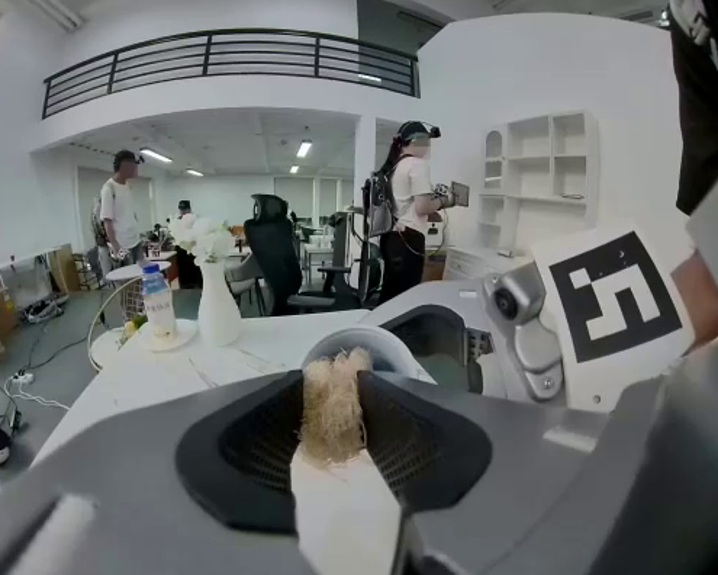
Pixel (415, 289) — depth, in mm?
167 millimetres from the camera.
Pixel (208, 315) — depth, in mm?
414 millimetres from the camera.
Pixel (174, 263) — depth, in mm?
2501 millimetres from the camera.
